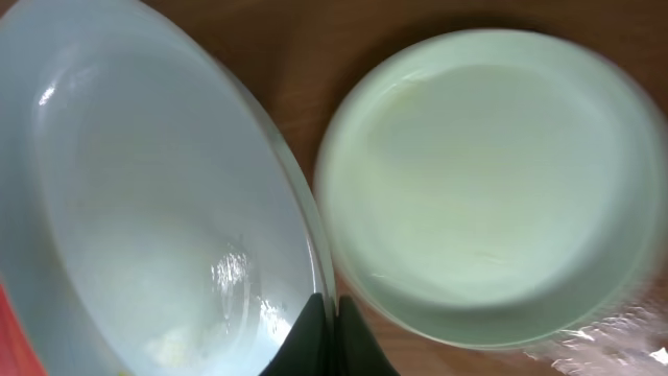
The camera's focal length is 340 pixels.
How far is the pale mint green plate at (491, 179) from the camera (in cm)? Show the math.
True size ≈ 19.1 cm
Edge pixels: (491, 30), (491, 348)
Size in the image = 348 − 30 = 318 px
Distance from the camera = focal length × true size / size in the image = 340 × 19.1 / 318 = 20.4 cm
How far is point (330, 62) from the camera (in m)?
0.246
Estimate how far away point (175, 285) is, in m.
0.133
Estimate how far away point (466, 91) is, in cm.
20.6
